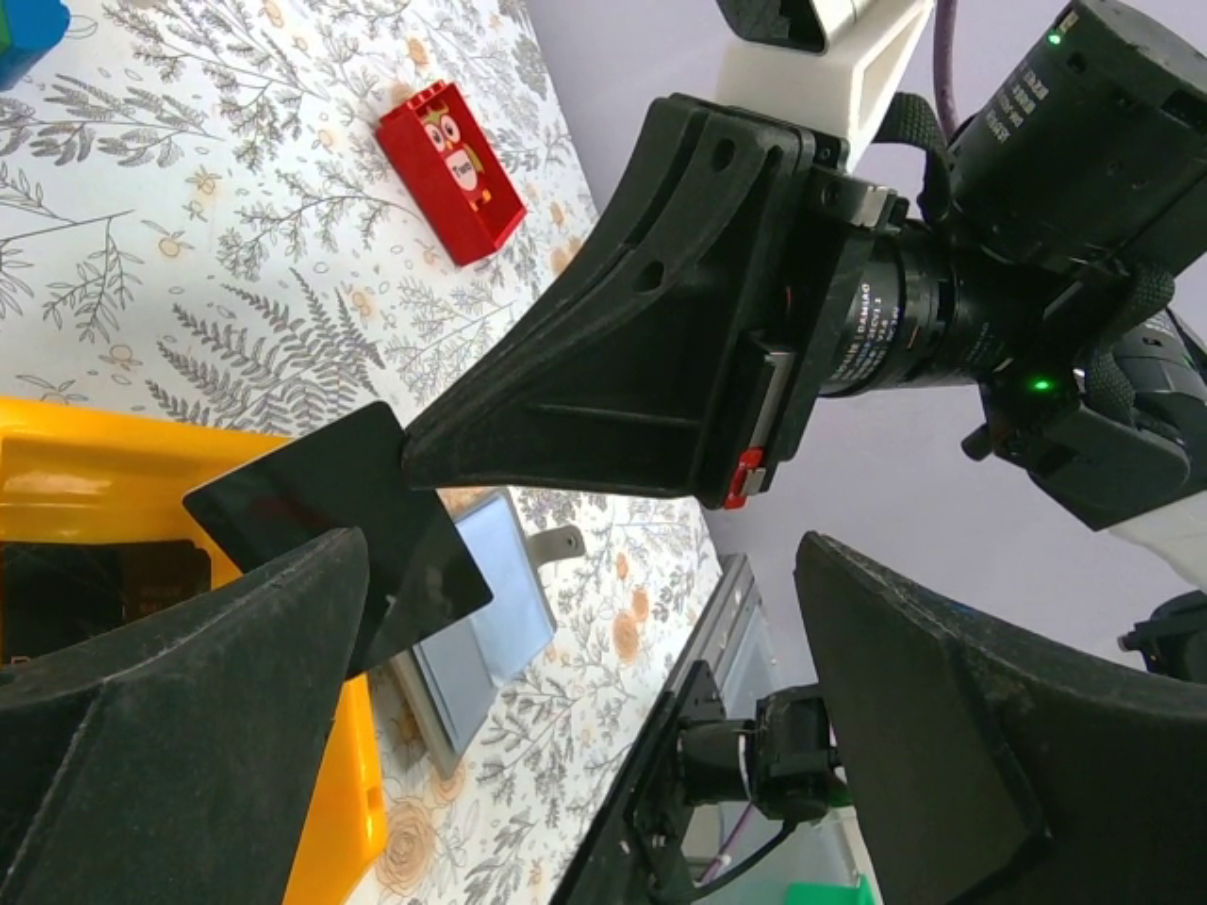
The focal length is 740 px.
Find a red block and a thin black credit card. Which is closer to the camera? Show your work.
Red block: at (451, 174), depth ≈ 45.0 cm
Thin black credit card: at (312, 494), depth ≈ 18.4 cm
Comparison: 18.4 < 45.0
Closer: thin black credit card
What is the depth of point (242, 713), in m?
0.096
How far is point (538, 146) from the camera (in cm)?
63.5
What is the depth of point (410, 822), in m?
0.355
